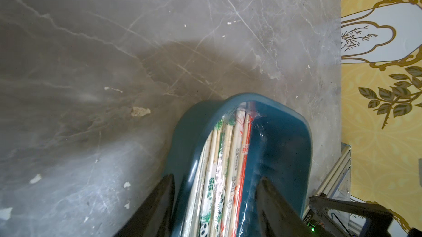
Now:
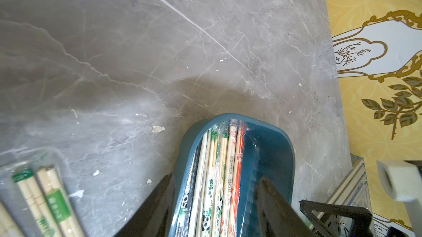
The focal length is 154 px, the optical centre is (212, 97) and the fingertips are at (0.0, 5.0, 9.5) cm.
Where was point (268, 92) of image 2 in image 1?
[277, 72]
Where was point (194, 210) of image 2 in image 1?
[190, 216]
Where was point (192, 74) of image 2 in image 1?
[192, 36]
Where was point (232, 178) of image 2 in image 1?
[237, 175]
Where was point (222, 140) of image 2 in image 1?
[227, 128]
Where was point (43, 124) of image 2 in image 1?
out of view
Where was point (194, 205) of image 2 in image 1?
[190, 210]
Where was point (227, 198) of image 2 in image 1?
[229, 199]
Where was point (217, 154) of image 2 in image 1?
[221, 146]
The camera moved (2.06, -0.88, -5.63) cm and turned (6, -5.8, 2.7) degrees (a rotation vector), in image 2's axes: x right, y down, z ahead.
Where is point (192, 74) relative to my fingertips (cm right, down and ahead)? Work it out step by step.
Match in image 1: (192, 36)
Lens distortion: small, but non-square pixels can throw off triangulation
Depth ~ 21.6 cm
Right of the camera ~ -2.7 cm
Down from the camera ~ -3.1 cm
From the fingertips = (right, down, depth) - fingertips = (-2.7, -3.1, 21.6) - (0.0, 5.0, 9.5) = (-2.7, -8.1, 12.1) cm
Would closing now pinch that exact spot? no
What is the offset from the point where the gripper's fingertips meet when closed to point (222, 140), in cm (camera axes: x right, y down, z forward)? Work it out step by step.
Match in image 1: (227, 128)
Lens distortion: small
Without the rotation = (227, 128) rotated by (-6, 5.8, -2.7) degrees = (246, 145)
Parallax in x = 246 - 222 = 24 px
Pixels from centre = 246 - 212 = 34 px
Depth = (focal length * move right - pixels from centre * move ahead) / parallax = (154 * 2.06 - 34 * (-5.63)) / 24 = (317.24 - (-191.42)) / 24 = 508.66 / 24 = 21.2 cm
Right of the camera ~ 1.4 cm
Down from the camera ~ 5.5 cm
From the fingertips = (right, down, depth) - fingertips = (1.4, 5.5, 21.2) - (0.0, 5.0, 9.5) = (1.4, 0.5, 11.7) cm
Would closing now pinch that exact spot? no
